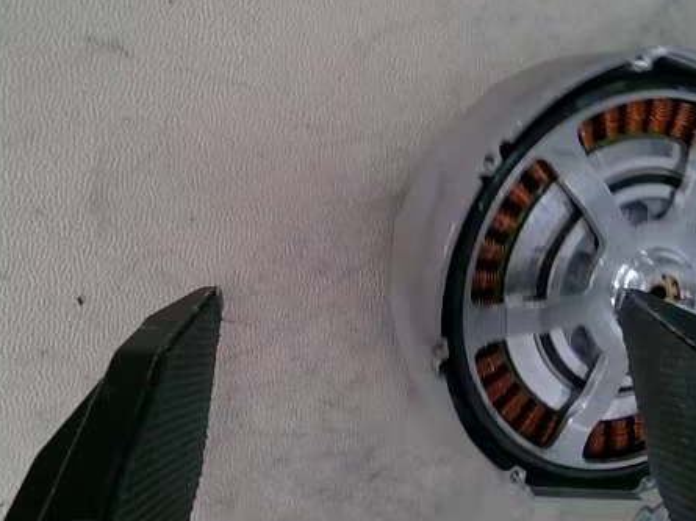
Give the 3D distance separating the spot at pixel (449, 232) and the spot at pixel (64, 337). Use a full sentence.
Between the spot at pixel (449, 232) and the spot at pixel (64, 337), the distance is 0.072 m.
Locate the motor housing and estimate the distance from the camera (m). Answer "skip" if you can't see it.
(631, 276), 0.113 m
Check whether the distance from the camera to the spot at pixel (329, 32) exceeds 0.05 m. (Y/N)
Y
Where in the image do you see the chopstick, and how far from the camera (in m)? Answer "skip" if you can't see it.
skip
